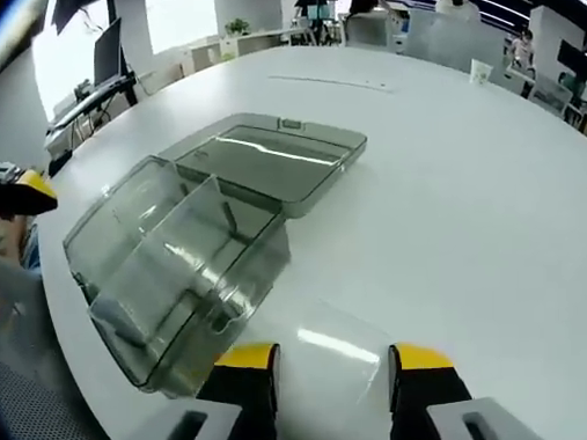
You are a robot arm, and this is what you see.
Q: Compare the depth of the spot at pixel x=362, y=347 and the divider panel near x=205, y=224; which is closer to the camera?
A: the spot at pixel x=362, y=347
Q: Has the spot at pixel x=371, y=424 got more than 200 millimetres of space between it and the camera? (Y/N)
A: N
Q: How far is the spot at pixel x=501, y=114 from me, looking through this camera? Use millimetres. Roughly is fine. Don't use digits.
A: three hundred forty-six millimetres
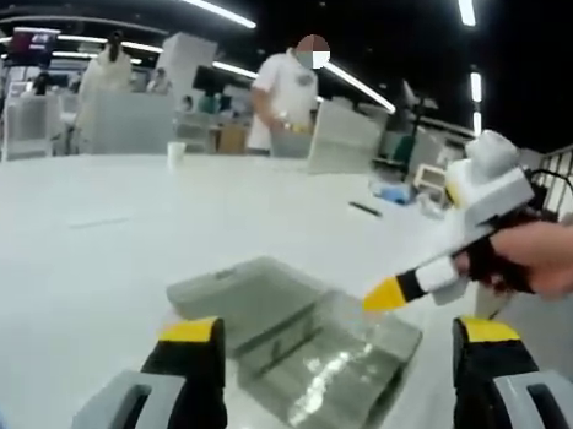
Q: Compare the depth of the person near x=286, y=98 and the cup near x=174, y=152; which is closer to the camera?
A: the cup
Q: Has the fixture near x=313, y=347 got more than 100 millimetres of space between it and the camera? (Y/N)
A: Y
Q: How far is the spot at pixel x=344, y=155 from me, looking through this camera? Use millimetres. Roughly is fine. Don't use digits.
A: one thousand four hundred twelve millimetres
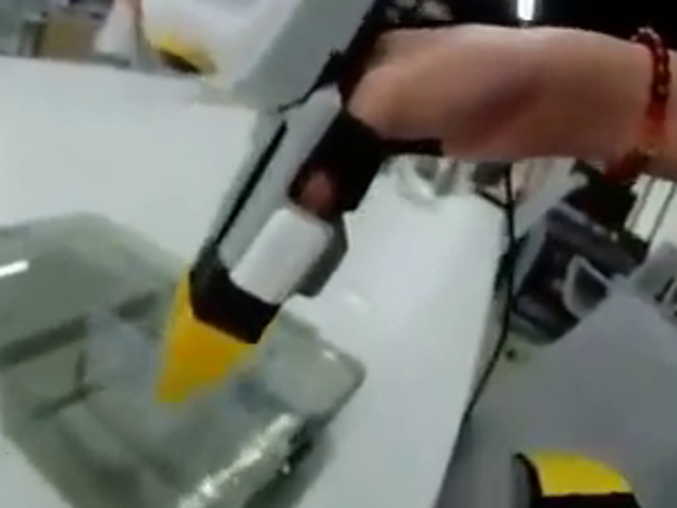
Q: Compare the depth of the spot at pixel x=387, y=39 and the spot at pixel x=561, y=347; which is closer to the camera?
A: the spot at pixel x=387, y=39
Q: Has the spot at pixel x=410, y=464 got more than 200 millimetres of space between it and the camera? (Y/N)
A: Y
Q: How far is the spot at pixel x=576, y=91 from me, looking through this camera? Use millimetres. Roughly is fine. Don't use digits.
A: one hundred sixty-five millimetres
